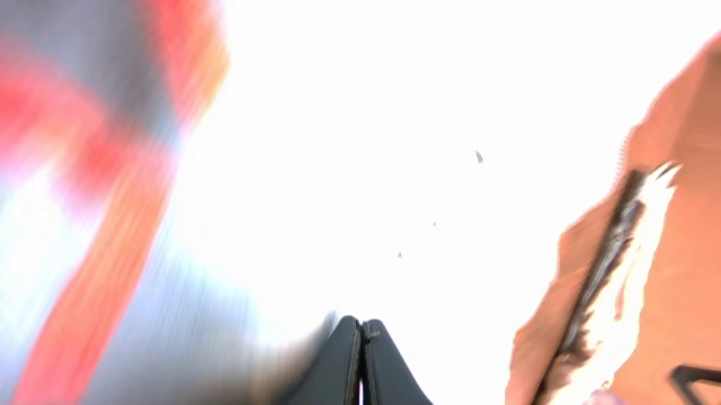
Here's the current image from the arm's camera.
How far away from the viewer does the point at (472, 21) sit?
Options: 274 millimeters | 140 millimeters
140 millimeters
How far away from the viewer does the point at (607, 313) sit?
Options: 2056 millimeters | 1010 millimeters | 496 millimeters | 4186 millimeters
496 millimeters
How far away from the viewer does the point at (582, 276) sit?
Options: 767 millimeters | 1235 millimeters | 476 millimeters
476 millimeters
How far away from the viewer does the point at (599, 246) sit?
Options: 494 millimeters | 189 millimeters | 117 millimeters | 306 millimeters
494 millimeters
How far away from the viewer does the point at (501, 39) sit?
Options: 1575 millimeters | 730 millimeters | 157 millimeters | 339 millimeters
157 millimeters
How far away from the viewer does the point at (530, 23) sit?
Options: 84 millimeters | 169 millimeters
169 millimeters
